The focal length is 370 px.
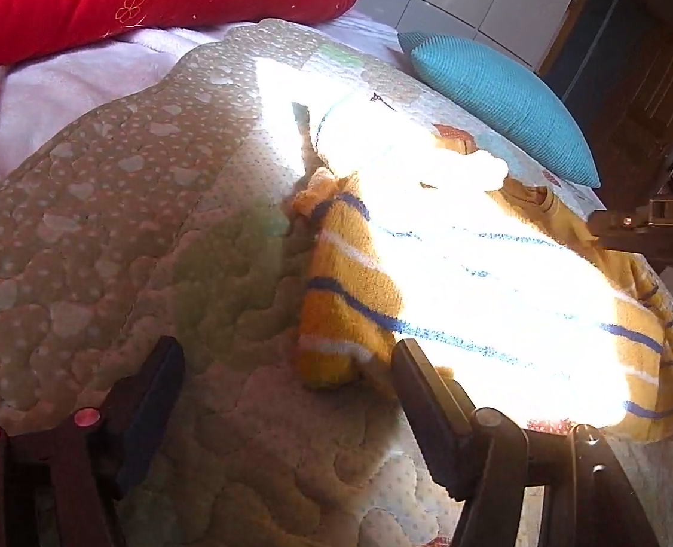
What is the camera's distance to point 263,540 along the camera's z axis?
0.266ft

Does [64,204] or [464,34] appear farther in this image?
[464,34]

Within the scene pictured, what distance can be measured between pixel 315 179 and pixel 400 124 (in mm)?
235

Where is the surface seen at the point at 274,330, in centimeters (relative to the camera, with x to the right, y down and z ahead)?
(-2.3, 2.1, 13.4)

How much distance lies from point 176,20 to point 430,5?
1849 millimetres

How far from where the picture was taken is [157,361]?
0.091 meters

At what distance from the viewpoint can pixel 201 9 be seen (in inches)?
12.36

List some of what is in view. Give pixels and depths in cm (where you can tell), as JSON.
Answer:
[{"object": "turquoise cushion", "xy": [501, 103], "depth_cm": 51.5}, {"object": "small yellow sweater", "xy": [471, 294]}, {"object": "patterned quilt", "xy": [83, 264], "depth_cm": 11.0}]

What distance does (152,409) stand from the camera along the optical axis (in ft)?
0.257

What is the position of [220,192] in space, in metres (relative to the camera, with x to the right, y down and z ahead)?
(-0.056, -0.039, 0.170)

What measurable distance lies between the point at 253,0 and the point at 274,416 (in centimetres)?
50.2

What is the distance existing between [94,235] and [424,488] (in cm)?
15.7

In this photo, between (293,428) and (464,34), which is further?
(464,34)

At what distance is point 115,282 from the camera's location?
11.3 centimetres

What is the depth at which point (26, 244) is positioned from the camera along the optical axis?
10.1 cm

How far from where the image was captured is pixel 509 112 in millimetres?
522

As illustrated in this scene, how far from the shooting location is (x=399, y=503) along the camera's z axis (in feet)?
0.351

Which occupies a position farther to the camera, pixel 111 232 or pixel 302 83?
pixel 302 83
